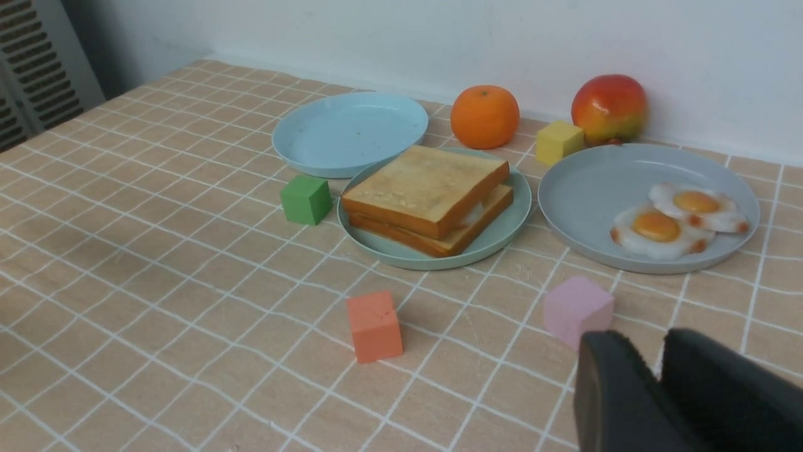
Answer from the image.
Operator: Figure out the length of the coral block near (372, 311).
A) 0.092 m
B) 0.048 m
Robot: B
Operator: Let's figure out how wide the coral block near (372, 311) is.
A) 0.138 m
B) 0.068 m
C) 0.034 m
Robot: C
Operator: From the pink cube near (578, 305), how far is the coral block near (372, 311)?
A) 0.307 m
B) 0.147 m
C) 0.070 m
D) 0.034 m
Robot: B
